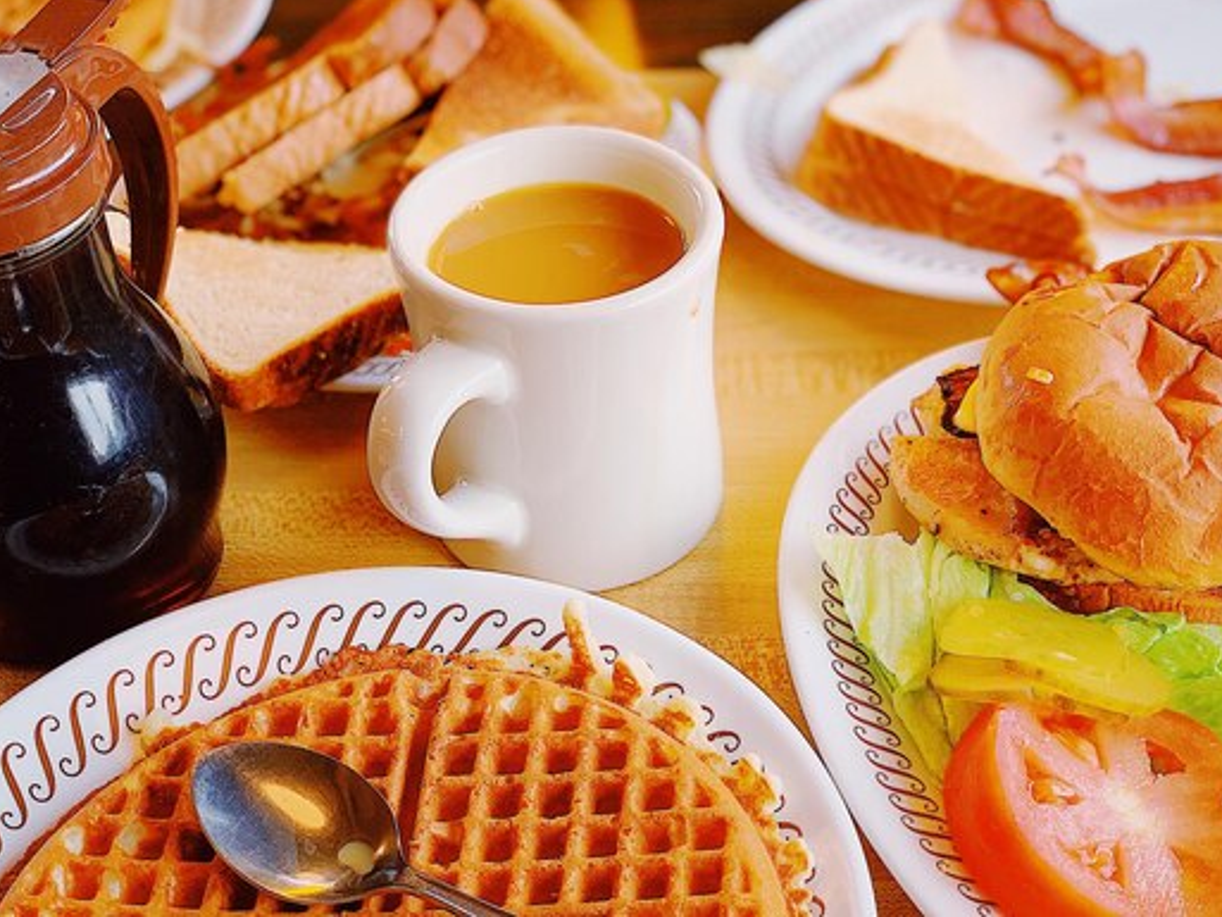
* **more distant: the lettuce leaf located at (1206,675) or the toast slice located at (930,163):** The toast slice
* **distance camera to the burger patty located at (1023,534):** 553 millimeters
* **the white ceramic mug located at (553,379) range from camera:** 541 millimeters
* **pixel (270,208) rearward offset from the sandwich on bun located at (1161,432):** 168 millimeters
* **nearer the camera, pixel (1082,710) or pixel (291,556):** Pixel (1082,710)
